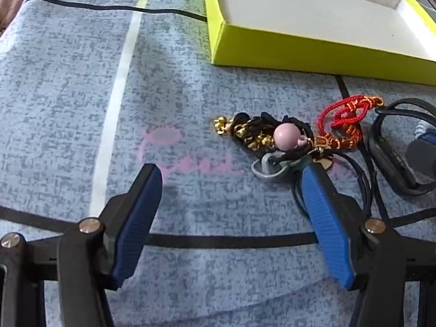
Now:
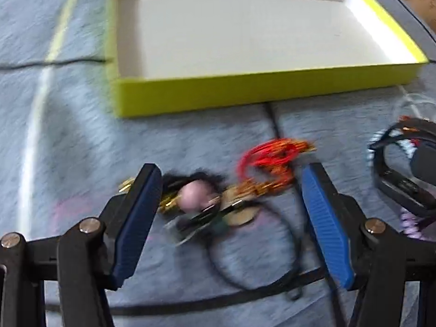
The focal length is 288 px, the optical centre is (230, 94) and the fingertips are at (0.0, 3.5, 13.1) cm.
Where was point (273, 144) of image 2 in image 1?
[349, 103]
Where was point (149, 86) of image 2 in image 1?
[250, 34]
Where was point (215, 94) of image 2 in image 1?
[298, 56]
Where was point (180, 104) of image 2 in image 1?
[270, 59]
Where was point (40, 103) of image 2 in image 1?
[132, 40]
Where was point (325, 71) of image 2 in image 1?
[386, 54]
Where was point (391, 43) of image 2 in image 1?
out of view
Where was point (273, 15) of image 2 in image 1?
[339, 7]
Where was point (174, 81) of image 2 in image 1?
[270, 33]
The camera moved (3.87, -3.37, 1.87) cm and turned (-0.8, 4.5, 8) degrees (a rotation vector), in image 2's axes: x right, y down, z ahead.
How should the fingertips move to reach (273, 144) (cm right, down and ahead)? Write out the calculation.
Match in image 1: (349, 103)
Lens distortion: small
With the camera's turn undone = (349, 103) rotated by (0.8, -4.5, -8) degrees = (323, 84)
Disparity in y = 84 - 144 = -60 px
Pixels from centre = 84 - 94 = -10 px
Depth = (focal length * move down - pixels from centre * move ahead) / disparity = (288 * (-3.37) - (-10) * 1.87) / (-60) = (-970.56 - (-18.7)) / (-60) = -951.86 / (-60) = 15.9 cm
Right of the camera = (x - centre x) * depth / focal length = (273 - 230) * 15.9 / 288 = 2.4 cm
Down from the camera = (y - centre y) * depth / focal length = (144 - 94) * 15.9 / 288 = 2.8 cm
Offset = (right, down, depth) - fingertips = (2.4, 2.8, 15.9) - (0.0, 3.5, 13.1) = (2.4, -0.7, 2.8) cm
If I closed now, would that point be between the fingertips? no
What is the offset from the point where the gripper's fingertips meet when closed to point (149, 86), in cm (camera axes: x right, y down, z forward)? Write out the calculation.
Match in image 1: (250, 34)
Lens distortion: small
With the camera's turn undone = (250, 34) rotated by (0.8, -4.5, -8) degrees = (219, 29)
Disparity in x = 219 - 149 = 70 px
Pixels from centre = 219 - 230 = -11 px
Depth = (focal length * move right - pixels from centre * move ahead) / disparity = (288 * 3.87 - (-11) * 1.87) / 70 = (1114.56 - (-20.57)) / 70 = 1135.13 / 70 = 16.2 cm
Right of the camera: about -4.7 cm
Down from the camera: about -0.4 cm
Offset = (right, down, depth) - fingertips = (-4.7, -0.4, 16.2) - (0.0, 3.5, 13.1) = (-4.7, -3.9, 3.1) cm
If I closed now, would that point be between the fingertips? no
